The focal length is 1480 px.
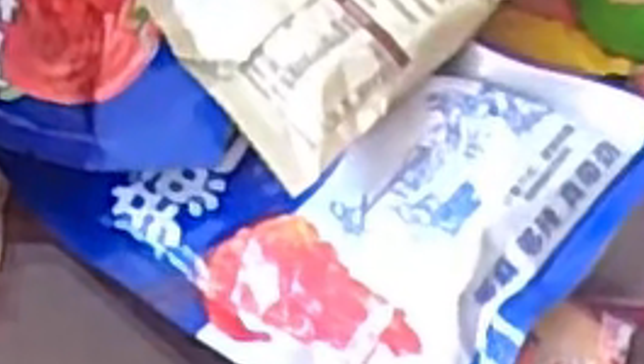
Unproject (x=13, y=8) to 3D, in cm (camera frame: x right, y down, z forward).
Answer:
(-8.2, -4.6, 39.3)

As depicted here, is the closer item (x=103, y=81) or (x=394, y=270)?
(x=394, y=270)

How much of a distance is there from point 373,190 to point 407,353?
44 mm

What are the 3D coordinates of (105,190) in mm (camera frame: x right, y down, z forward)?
(-57, 2, 394)

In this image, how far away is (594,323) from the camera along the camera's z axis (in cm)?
35.4

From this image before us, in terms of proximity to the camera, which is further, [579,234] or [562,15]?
[562,15]

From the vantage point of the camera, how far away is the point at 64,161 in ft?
1.275

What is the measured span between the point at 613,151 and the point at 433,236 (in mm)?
51

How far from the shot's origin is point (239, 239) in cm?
37.6

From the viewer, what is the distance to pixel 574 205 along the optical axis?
361 millimetres

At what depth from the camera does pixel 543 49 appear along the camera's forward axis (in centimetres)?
40.9

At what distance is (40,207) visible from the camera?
1.281ft

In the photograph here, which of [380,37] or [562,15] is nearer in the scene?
[380,37]

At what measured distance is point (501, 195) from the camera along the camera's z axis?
35.8 cm

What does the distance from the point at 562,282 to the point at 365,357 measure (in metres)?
0.050

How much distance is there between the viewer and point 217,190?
388mm

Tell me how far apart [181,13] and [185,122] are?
0.037 metres

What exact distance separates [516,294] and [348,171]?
5.5 centimetres

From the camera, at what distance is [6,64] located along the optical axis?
0.388 meters

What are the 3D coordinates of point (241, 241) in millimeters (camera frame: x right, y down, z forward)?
(-20, 15, 375)

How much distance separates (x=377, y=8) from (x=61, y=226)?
0.331ft
